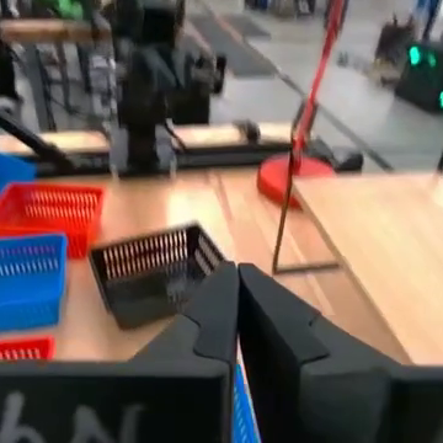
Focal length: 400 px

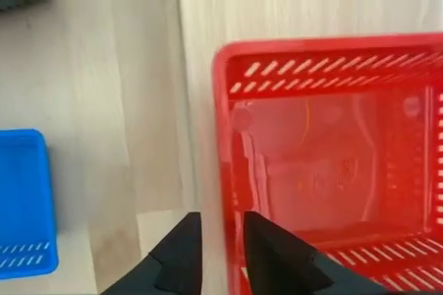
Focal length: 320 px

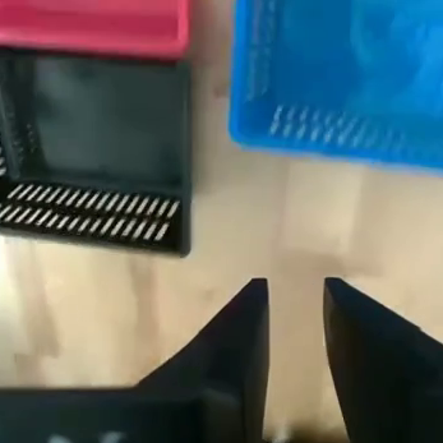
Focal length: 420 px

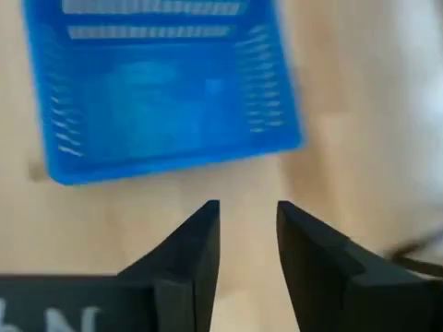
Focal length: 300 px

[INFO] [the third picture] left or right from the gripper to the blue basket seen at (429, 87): right
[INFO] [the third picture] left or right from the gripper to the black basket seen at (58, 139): left
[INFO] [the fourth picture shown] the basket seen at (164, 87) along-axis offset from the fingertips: 6 inches
